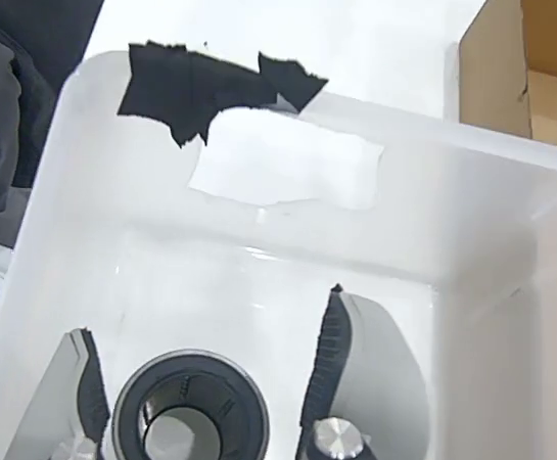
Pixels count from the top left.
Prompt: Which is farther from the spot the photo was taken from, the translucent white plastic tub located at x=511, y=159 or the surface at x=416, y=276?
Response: the surface at x=416, y=276

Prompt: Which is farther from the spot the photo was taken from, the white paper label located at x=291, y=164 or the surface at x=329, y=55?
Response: the surface at x=329, y=55

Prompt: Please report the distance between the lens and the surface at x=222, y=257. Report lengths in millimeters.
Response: around 257 mm

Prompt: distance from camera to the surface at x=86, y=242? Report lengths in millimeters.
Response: around 238 mm

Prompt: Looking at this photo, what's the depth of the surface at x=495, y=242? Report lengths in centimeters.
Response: around 23.2 cm

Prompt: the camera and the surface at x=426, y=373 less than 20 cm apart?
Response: no

